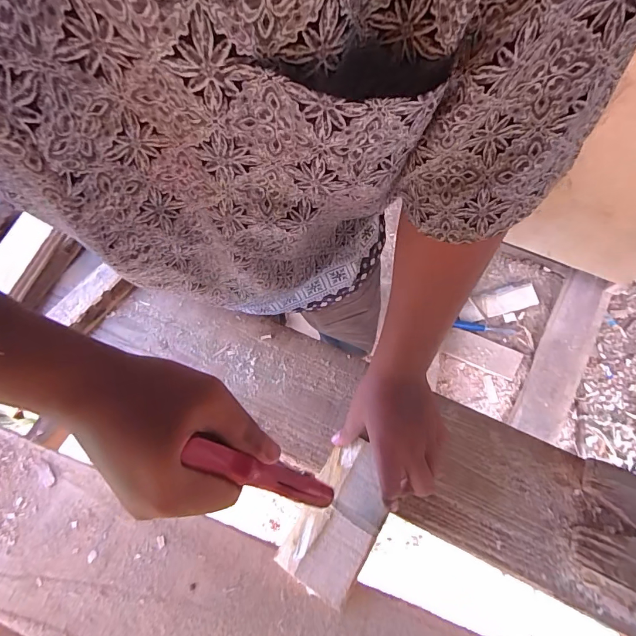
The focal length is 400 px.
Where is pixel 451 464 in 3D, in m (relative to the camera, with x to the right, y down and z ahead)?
(0.161, 0.177, 0.483)

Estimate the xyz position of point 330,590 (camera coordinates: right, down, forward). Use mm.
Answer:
(13, 292, 428)

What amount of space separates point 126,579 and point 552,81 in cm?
58.3

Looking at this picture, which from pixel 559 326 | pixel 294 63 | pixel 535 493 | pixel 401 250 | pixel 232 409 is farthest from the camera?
pixel 559 326

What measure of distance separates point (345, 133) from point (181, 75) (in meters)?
0.069

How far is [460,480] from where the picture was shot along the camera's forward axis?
0.479m

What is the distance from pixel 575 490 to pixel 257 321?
0.449 m

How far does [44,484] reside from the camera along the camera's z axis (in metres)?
0.488

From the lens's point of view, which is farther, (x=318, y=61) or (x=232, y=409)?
(x=232, y=409)

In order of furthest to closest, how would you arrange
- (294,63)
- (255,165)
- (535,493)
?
(535,493) > (255,165) > (294,63)

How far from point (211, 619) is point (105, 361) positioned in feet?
1.200

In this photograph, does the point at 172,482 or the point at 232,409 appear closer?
the point at 172,482

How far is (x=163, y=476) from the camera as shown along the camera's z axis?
215 millimetres

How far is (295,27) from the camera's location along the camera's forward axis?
0.487 ft

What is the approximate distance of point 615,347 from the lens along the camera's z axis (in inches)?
49.24

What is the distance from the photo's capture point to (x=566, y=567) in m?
0.444

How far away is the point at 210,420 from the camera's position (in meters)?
0.234

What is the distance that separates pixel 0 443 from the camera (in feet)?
1.670

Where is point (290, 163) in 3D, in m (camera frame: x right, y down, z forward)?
(-0.014, -0.078, 0.203)

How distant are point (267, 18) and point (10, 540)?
0.595 m

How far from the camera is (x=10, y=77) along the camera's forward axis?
0.465ft

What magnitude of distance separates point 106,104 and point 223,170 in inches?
2.25

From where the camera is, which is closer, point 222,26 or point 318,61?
point 222,26
